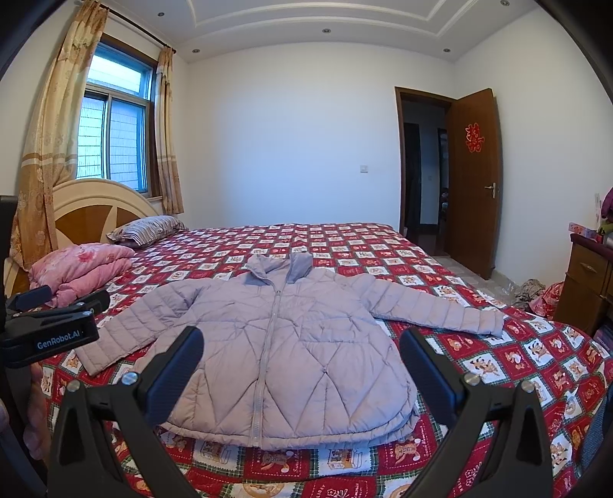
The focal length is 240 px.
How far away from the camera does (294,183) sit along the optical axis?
2.265 m

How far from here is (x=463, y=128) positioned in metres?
1.780

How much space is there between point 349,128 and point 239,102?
1167 mm

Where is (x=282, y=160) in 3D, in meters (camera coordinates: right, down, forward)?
(-0.132, -1.015, 2.198)

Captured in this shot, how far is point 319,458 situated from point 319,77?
9.026 feet

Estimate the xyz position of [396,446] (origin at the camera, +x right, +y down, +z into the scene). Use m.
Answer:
(0.158, 0.286, 0.270)

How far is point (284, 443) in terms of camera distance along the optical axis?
27.1 cm

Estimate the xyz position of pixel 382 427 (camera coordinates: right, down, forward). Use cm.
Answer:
(13.1, 24.8, 28.3)

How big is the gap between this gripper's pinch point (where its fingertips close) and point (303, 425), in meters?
0.260

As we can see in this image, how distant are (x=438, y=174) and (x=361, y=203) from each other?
1.820m

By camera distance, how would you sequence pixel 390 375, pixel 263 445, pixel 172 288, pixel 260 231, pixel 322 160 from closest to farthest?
pixel 263 445 < pixel 390 375 < pixel 172 288 < pixel 260 231 < pixel 322 160

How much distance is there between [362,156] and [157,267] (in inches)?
80.47

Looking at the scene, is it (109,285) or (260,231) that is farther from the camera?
(260,231)

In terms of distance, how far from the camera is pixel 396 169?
2152 mm

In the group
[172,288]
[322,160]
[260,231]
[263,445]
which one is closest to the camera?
[263,445]

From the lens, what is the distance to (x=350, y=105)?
1.985 meters

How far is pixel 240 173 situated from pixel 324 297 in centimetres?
203.2

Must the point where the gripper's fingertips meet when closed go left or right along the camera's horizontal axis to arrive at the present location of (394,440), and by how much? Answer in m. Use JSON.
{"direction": "right", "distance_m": 0.154}

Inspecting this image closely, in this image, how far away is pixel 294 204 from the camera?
7.654 ft

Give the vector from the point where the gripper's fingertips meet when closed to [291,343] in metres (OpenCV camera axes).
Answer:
(-0.010, 0.118, 0.318)

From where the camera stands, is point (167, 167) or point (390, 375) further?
point (167, 167)

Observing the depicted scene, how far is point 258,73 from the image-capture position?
1.907 meters

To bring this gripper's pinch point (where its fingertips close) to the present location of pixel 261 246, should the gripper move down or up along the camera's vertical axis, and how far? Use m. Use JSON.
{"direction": "up", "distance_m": 0.131}

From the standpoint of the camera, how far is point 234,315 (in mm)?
546

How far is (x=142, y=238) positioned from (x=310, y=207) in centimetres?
156.7

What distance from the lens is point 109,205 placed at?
4.327 feet

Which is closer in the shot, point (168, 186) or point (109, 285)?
point (109, 285)
